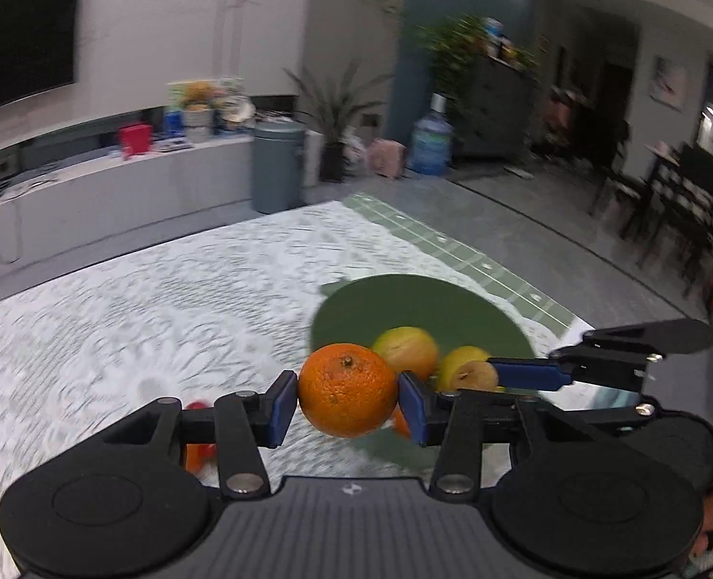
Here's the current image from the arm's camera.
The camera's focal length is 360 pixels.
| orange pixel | <347, 388> |
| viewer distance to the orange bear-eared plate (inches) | not in frame |
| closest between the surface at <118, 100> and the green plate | green plate |
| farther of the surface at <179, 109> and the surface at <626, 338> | surface at <179, 109> |
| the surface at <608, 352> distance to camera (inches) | 6 |
